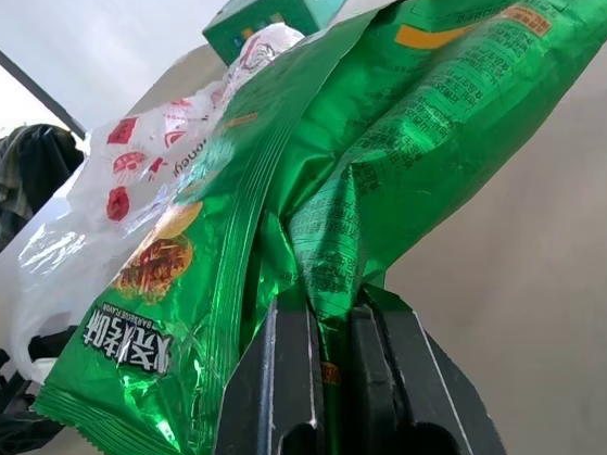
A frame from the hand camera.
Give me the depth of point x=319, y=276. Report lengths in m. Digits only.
0.086
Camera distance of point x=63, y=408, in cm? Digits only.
11.4
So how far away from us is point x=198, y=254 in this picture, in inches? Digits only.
4.4
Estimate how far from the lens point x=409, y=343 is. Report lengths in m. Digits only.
0.070
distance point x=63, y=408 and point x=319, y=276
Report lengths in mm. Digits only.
86
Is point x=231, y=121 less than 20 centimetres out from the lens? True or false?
true
